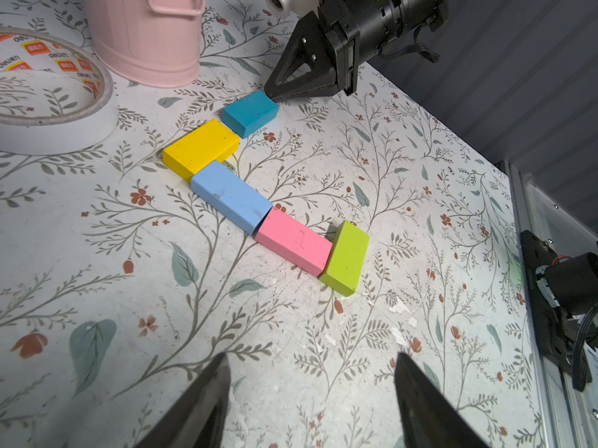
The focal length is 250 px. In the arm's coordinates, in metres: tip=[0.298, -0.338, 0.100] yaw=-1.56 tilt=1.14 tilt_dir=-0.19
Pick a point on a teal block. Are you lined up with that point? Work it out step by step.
Teal block: pixel (248, 114)
Going straight down, the gripper lands at: (258, 386)
Offset right in the picture ~ -0.044 m
Offset up in the picture ~ 0.219 m
Picture right, in the arm's axes = (cos(yaw), sin(yaw)) = (cos(-1.56), sin(-1.56)) = (0.011, -1.000)
Picture up, in the arm's axes = (-sin(yaw), cos(yaw)) = (1.000, 0.011)
Move = offset right * picture right + offset up * picture up = -0.044 * (0.011, -1.000) + 0.219 * (1.000, 0.011) = (0.219, 0.046) m
Target = tip + move = (0.298, -0.338) + (0.219, 0.046) = (0.517, -0.292) m
Distance to move = sqrt(0.219**2 + 0.046**2) = 0.224 m
Lined up (within 0.02 m)? 0.224 >= 0.02, so no
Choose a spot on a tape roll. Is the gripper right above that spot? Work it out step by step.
Tape roll: pixel (33, 98)
Going straight down, the gripper lands at: (258, 386)
Offset right in the picture ~ -0.193 m
Offset up in the picture ~ 0.165 m
Picture right, in the arm's axes = (cos(yaw), sin(yaw)) = (cos(-1.56), sin(-1.56)) = (0.011, -1.000)
Picture up, in the arm's axes = (-sin(yaw), cos(yaw)) = (1.000, 0.011)
Move = offset right * picture right + offset up * picture up = -0.193 * (0.011, -1.000) + 0.165 * (1.000, 0.011) = (0.163, 0.195) m
Target = tip + move = (0.298, -0.338) + (0.163, 0.195) = (0.461, -0.143) m
Distance to move = sqrt(0.163**2 + 0.195**2) = 0.254 m
Lined up (within 0.02 m)? 0.254 >= 0.02, so no
